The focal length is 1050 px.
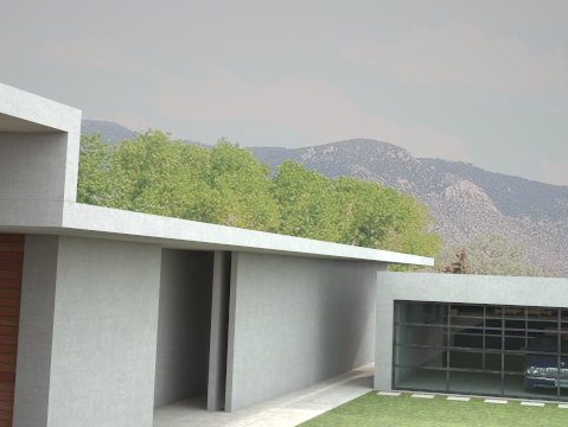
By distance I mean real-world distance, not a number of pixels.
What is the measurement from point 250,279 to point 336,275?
23.9 feet

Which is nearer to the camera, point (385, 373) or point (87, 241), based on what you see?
point (87, 241)

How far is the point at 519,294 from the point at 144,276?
1140 cm

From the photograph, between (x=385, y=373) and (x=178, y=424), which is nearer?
(x=178, y=424)

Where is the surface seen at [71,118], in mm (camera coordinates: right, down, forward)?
(-2070, -931, 10180)

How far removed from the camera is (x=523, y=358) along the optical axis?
24.2 m

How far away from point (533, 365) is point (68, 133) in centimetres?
1662

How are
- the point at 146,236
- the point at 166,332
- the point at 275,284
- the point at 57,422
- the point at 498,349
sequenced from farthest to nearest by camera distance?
the point at 498,349, the point at 275,284, the point at 166,332, the point at 57,422, the point at 146,236

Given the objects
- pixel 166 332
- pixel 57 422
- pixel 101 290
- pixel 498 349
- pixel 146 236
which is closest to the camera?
pixel 146 236

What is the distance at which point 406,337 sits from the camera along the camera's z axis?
25024 millimetres

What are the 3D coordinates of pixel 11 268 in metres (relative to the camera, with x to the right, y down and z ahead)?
(-3.51, 0.71, 13.55)

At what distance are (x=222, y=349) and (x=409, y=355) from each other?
6.37 m

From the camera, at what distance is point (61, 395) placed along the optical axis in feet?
43.7

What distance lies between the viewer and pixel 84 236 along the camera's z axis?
13.5 m

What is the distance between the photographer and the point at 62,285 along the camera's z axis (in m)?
13.2

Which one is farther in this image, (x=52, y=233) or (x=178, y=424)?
(x=178, y=424)

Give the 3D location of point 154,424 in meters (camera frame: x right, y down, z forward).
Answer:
(-2.16, 3.51, 17.78)

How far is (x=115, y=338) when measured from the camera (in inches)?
582

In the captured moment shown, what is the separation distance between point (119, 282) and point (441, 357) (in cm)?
1183

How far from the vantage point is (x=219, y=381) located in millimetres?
20106

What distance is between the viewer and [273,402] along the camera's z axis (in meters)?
21.5

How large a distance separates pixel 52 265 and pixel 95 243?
107 centimetres

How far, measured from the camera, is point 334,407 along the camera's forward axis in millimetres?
21221
